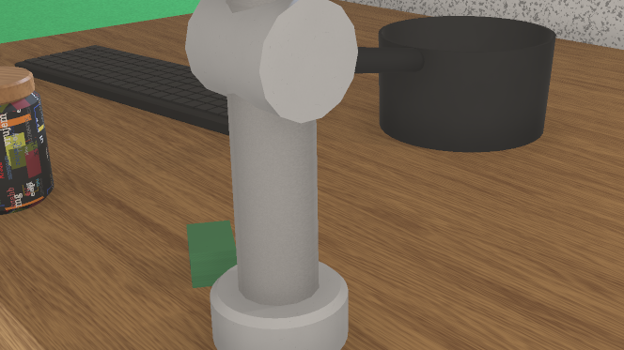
Which is at a greater distance from the camera, the spot at pixel 389,13 or the keyboard at 135,83?
1. the keyboard at 135,83
2. the spot at pixel 389,13
2

Which is farther out, the block at 210,251 or the pot at 461,83?
1. the block
2. the pot
2

Estimate depth: the spot at pixel 239,154.
1. 39.0 cm
2. 85.4 cm
3. 186.9 cm
1

Which sits closer to the camera, the spot at pixel 494,31 or the spot at pixel 274,130, in this frame?
1. the spot at pixel 494,31
2. the spot at pixel 274,130
2

Need depth of the spot at pixel 532,121 from the camera.
1. 18.8 cm
2. 73.3 cm
3. 144.7 cm
4. 37.2 cm
2

What's the z-distance of the spot at pixel 207,6 from the camera?
1. 38.3 cm
2. 20.5 cm
1

How far is the spot at pixel 238,138 from me, looking through this camera?
1. 38.7 cm
2. 60.4 cm
3. 94.4 cm
1

Tell me how far it is between the pot at 461,83 and the spot at pixel 274,130.
1. 101.5 cm
2. 60.4 cm
3. 35.9 cm
3

